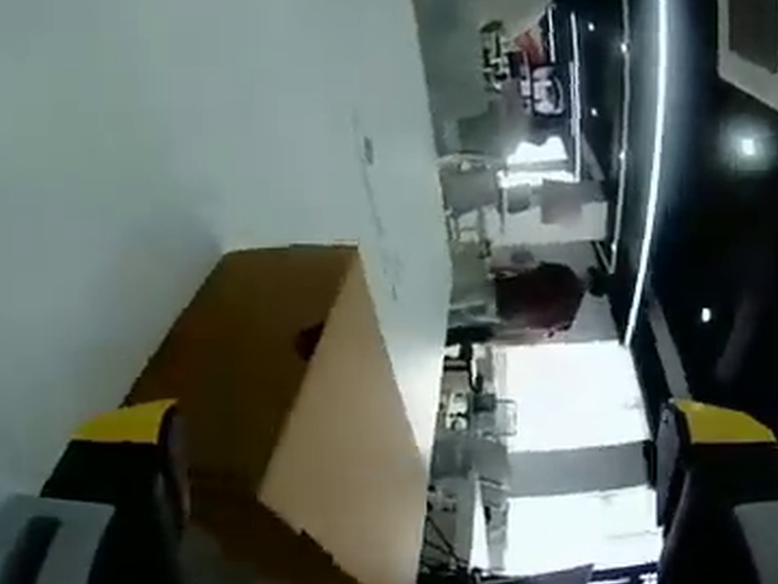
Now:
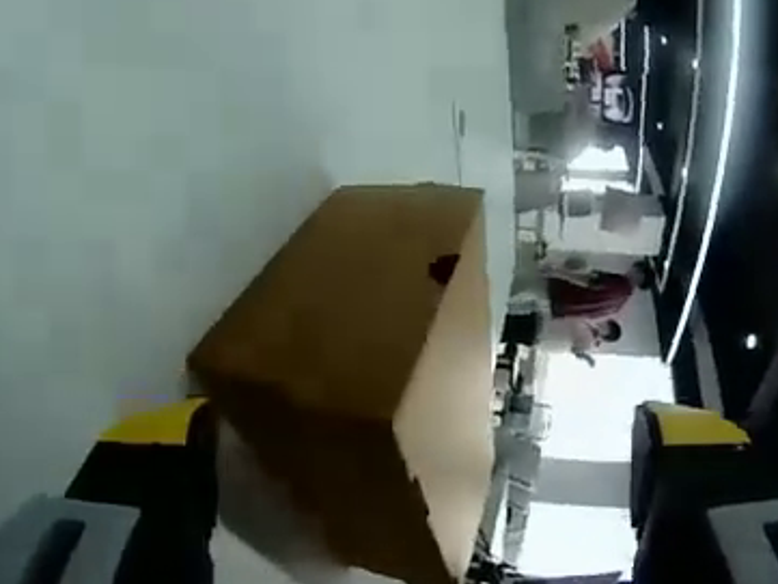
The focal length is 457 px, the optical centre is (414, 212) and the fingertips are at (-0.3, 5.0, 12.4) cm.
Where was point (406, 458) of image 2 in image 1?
[286, 517]
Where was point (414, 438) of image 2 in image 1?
[293, 498]
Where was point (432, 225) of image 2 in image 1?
[302, 291]
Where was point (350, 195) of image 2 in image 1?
[233, 261]
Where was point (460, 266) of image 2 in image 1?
[328, 332]
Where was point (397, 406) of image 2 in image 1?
[262, 480]
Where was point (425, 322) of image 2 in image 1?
[290, 398]
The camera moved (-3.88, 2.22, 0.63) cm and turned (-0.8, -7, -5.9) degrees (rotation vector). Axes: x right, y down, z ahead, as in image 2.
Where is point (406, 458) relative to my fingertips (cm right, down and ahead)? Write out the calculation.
In image 1: (286, 517)
Lens distortion: too large to triangulate
Depth ≈ 14.6 cm
Right of the camera ≈ -0.3 cm
Down from the camera ≈ 8.8 cm
From the fingertips = (right, down, depth) − fingertips = (-0.3, 8.8, 14.6) − (-0.3, 5.0, 12.4) = (0.0, 3.8, 2.2) cm
Between the fingers? no
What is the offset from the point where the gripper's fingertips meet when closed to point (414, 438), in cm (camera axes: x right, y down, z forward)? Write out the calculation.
In image 1: (293, 498)
Lens distortion: too large to triangulate
Depth ≈ 15.2 cm
Right of the camera ≈ 0.0 cm
Down from the camera ≈ 8.2 cm
From the fingertips = (right, down, depth) − fingertips = (0.0, 8.2, 15.2) − (-0.3, 5.0, 12.4) = (0.3, 3.2, 2.8) cm
Between the fingers? no
